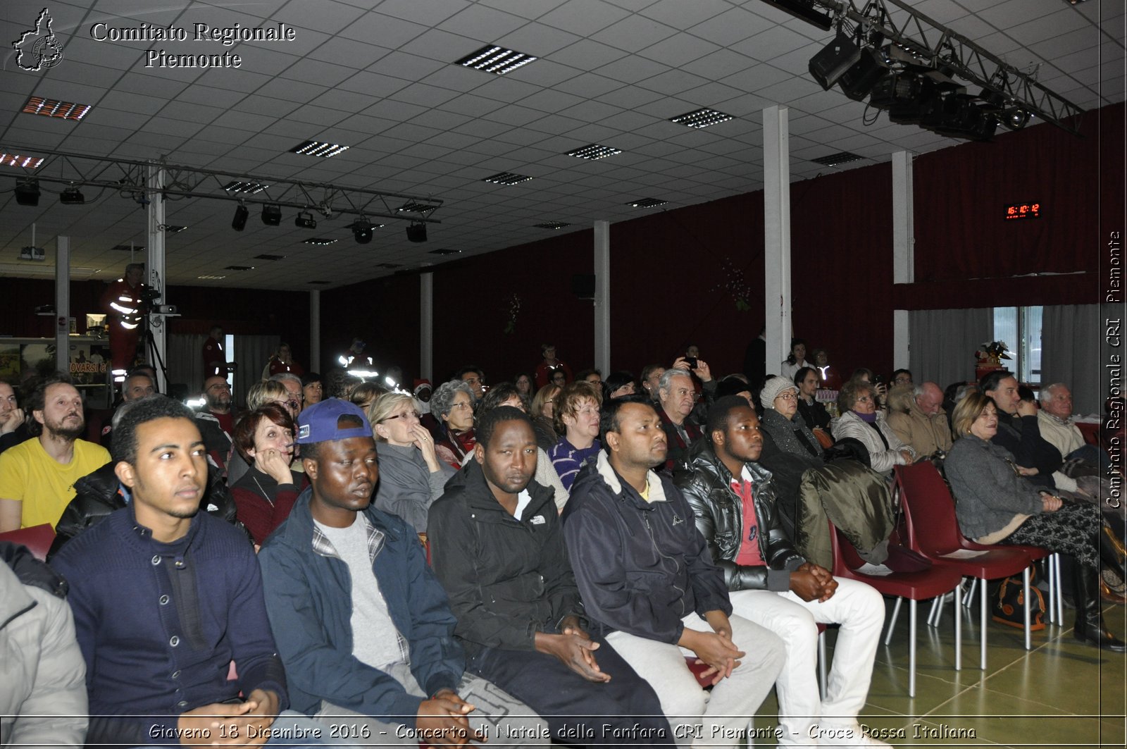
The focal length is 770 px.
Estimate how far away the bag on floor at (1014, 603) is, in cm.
424.2
